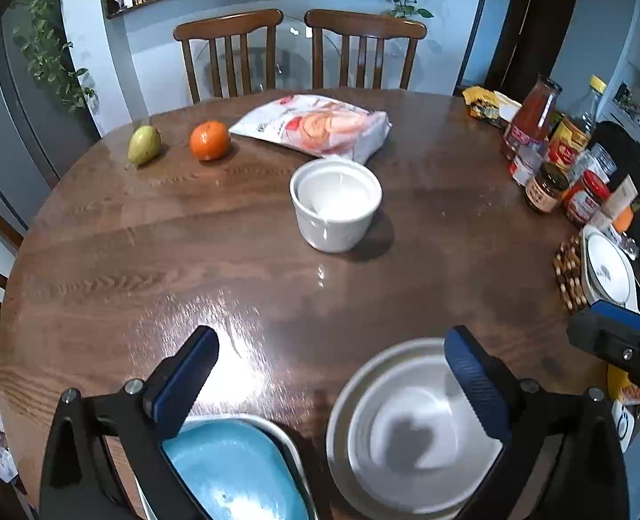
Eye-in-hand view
<question>which is deeper the snack bag at (316, 129) or the white rectangular tray at (289, 445)</question>
<answer>snack bag</answer>
<question>The pear at (145, 145) — depth? In centimetres, please. A rough figure will do.</question>
<answer>34</answer>
<question>From the camera's viewpoint, is the white bowl at (405, 441) closer in than pixel (151, 152)?</question>
<answer>Yes</answer>
<question>If I'm looking through this camera, how far away is the wider grey-white plate at (338, 423)? In centimetres, please. A rough figure will do.</question>
<answer>16</answer>
<question>Hey, which is nearer the camera, the round wooden table at (111, 272) or pixel (424, 86)?</question>
<answer>round wooden table at (111, 272)</answer>
<question>Give me the depth of pixel (460, 129). In centimetres, please. A rough figure will do.</question>
<answer>44</answer>
<question>What depth does the camera see pixel (182, 304) at? In centimetres, please. A rough figure will do.</question>
<answer>25</answer>
<question>camera to pixel (322, 378) distance pls
In centimetres, please. A rough figure will do.</question>
<answer>22</answer>
